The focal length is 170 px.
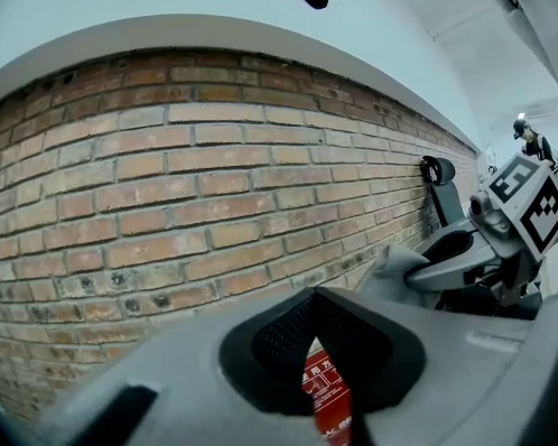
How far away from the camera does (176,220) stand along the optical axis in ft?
1.137

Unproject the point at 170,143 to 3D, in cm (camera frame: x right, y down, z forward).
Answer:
(-24.6, -16.7, 32.9)

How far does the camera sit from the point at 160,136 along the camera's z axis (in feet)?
1.046

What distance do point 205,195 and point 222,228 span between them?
0.081m

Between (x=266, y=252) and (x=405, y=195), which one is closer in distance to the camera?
(x=266, y=252)

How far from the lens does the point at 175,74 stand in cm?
30.6

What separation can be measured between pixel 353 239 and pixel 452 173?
0.802m

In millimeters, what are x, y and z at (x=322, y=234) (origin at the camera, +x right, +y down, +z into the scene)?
(123, 35, 474)

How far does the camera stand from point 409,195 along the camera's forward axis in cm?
64.4

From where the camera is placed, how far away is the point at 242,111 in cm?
37.6

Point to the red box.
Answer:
(328, 401)

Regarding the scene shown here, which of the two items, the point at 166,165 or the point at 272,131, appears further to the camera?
the point at 272,131

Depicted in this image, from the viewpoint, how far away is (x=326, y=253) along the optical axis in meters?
0.483

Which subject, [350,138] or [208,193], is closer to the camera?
[208,193]

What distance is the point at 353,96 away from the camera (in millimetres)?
501

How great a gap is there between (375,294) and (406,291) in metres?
0.040

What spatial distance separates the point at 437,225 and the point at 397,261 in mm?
1072

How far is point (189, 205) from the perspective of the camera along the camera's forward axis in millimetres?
354
